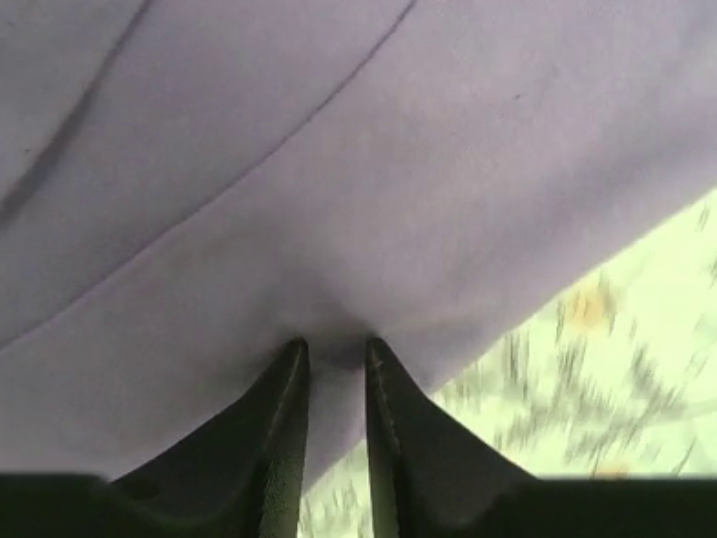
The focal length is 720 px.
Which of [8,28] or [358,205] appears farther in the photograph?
[358,205]

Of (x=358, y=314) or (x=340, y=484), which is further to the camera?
(x=340, y=484)

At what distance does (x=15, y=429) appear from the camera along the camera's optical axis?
13.6 centimetres

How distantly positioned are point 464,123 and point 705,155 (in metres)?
0.07

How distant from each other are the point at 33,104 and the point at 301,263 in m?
0.06

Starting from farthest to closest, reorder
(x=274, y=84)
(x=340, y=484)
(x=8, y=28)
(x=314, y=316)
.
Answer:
(x=340, y=484) → (x=314, y=316) → (x=274, y=84) → (x=8, y=28)

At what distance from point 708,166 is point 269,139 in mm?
108

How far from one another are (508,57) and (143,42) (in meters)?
0.07

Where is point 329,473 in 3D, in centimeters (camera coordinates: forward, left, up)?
(17.1, 0.7, -4.9)

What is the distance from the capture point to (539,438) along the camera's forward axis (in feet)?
0.64

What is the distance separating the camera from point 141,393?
143 millimetres

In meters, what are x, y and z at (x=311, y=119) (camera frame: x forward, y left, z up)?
(0.135, 0.009, 0.028)

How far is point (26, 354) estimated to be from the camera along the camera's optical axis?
0.13 m

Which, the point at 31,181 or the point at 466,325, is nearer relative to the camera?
the point at 31,181

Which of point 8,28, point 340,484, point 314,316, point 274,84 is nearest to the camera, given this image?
point 8,28

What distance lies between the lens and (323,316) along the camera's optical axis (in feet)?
0.49

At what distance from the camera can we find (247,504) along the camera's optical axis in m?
0.07

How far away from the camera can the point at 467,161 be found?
0.15 m

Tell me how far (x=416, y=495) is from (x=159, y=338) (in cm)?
8.1

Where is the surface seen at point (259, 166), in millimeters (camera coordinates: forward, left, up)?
(133, 18, 19)

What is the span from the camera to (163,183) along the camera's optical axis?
0.13 m

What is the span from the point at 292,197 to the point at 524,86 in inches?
2.07

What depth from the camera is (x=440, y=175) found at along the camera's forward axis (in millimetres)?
148
